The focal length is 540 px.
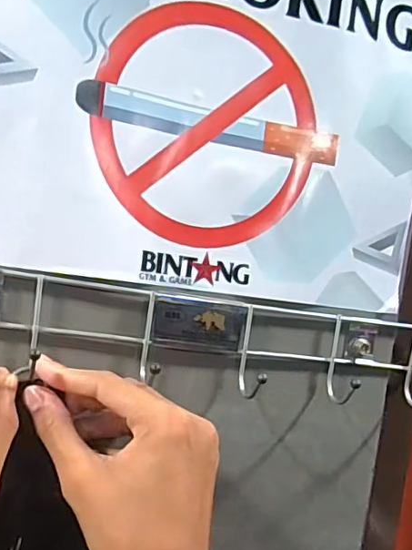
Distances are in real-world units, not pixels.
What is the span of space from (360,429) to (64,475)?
0.211 metres

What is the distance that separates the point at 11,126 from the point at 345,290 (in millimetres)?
227

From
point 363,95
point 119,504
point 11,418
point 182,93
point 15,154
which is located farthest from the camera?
point 363,95

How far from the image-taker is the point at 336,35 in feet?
1.168

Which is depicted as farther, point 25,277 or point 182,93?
point 182,93

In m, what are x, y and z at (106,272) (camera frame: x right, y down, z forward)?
(-0.058, 0.000, 0.312)

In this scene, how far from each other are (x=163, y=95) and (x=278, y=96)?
0.073 metres

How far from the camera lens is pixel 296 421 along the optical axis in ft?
1.156

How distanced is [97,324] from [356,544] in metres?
0.246

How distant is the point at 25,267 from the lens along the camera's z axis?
295 millimetres

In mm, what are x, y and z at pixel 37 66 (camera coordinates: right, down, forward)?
(-90, -109, 297)

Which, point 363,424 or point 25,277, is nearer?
point 25,277

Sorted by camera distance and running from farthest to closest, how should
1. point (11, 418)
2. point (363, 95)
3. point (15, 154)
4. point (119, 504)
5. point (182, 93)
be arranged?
1. point (363, 95)
2. point (182, 93)
3. point (15, 154)
4. point (11, 418)
5. point (119, 504)

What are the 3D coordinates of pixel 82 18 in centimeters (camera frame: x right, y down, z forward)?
(-6.7, -13.5, 30.5)

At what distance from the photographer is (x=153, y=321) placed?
0.317m

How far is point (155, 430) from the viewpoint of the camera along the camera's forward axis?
25.1 cm

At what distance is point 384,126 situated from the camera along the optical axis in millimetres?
364

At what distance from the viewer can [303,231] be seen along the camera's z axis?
0.352m

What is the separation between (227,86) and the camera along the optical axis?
1.104ft

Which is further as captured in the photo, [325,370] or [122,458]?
[325,370]

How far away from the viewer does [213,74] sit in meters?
0.333

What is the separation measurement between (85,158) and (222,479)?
0.215 metres

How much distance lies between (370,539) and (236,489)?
0.130 metres
